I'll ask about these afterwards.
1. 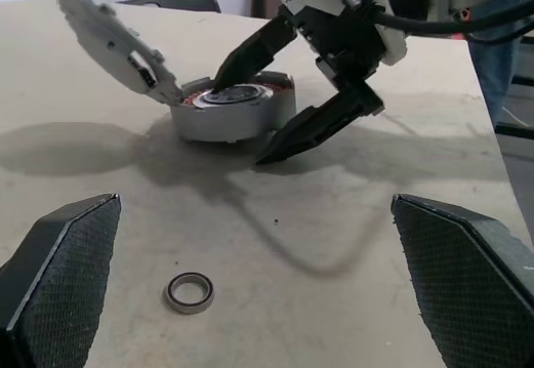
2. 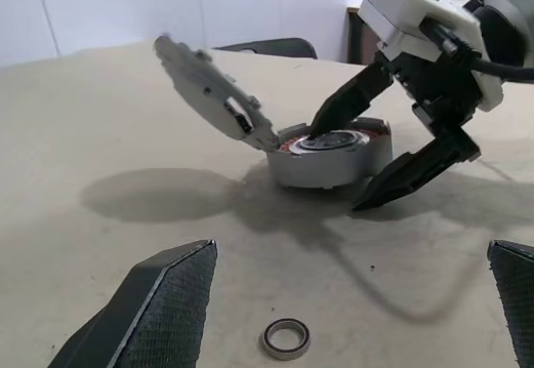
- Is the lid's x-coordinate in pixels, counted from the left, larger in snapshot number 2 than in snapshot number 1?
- Yes.
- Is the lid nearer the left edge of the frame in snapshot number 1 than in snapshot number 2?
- Yes.
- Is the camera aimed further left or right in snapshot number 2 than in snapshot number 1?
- Left.
